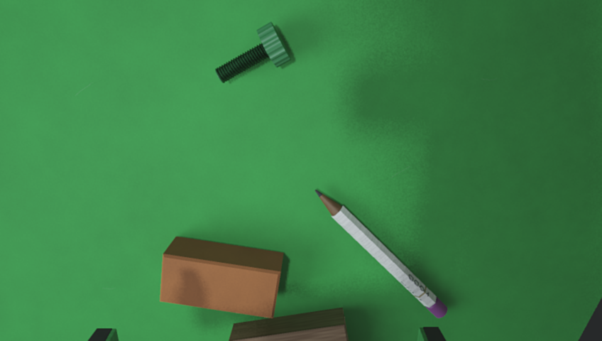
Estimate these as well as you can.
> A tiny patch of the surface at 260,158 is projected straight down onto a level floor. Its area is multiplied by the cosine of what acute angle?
0 degrees.
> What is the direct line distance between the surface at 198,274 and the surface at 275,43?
12.1 cm.
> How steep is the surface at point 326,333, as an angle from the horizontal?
0 degrees.
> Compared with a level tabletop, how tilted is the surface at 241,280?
0 degrees.
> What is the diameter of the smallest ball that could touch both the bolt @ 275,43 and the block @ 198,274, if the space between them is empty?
8.9 cm.
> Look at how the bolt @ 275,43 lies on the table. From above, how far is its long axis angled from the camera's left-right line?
28 degrees.
